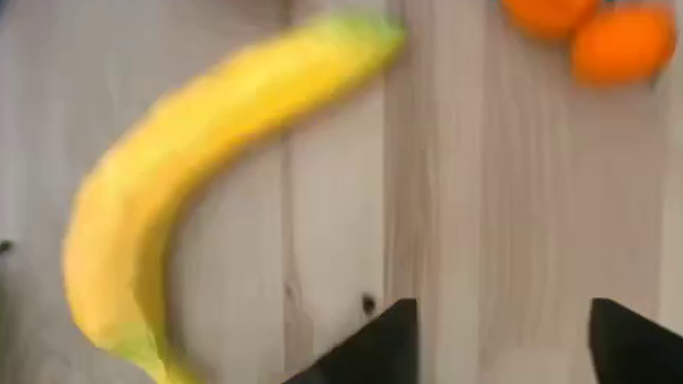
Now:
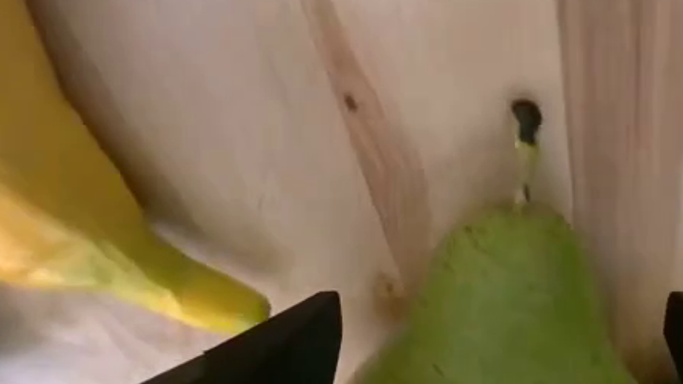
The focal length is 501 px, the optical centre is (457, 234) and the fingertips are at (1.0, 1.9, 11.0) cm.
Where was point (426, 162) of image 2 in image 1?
[316, 324]
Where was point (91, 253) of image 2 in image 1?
[142, 332]
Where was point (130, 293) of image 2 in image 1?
[145, 360]
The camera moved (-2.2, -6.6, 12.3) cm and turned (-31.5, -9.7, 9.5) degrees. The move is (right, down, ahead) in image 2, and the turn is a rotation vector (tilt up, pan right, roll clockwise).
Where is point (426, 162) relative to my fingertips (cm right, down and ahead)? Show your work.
In image 1: (316, 324)
Lens distortion: small
Without the rotation = (316, 324) rotated by (31.5, 9.7, -9.5) degrees = (395, 57)
Parallax in y = 57 - 162 = -105 px
Pixels from centre = 57 - 234 = -177 px
Depth = (focal length * move down - pixels from centre * move ahead) / parallax = (501 * (-6.6) - (-177) * 12.3) / (-105) = (-3306.6 - (-2177.1)) / (-105) = -1129.5 / (-105) = 10.8 cm
Right of the camera = (x - centre x) * depth / focal length = (426 - 457) * 10.8 / 501 = -0.7 cm
Down from the camera = (y - centre y) * depth / focal length = (162 - 234) * 10.8 / 501 = -1.6 cm
Offset = (right, down, depth) - fingertips = (-0.7, -1.6, 10.8) - (1.0, 1.9, 11.0) = (-1.7, -3.5, -0.2) cm
Between the fingers? no
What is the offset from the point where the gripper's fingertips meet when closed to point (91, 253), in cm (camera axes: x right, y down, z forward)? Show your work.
In image 1: (142, 332)
Lens distortion: small
Without the rotation = (142, 332) rotated by (31.5, 9.7, -9.5) degrees = (242, 94)
Parallax in y = 94 - 253 = -159 px
Pixels from centre = 94 - 234 = -140 px
Depth = (focal length * move down - pixels from centre * move ahead) / parallax = (501 * (-6.6) - (-140) * 12.3) / (-159) = (-3306.6 - (-1722)) / (-159) = -1584.6 / (-159) = 10.0 cm
Right of the camera = (x - centre x) * depth / focal length = (91 - 457) * 10.0 / 501 = -7.3 cm
Down from the camera = (y - centre y) * depth / focal length = (253 - 234) * 10.0 / 501 = 0.4 cm
Offset = (right, down, depth) - fingertips = (-7.3, 0.4, 10.0) - (1.0, 1.9, 11.0) = (-8.3, -1.5, -1.0) cm
Between the fingers? no
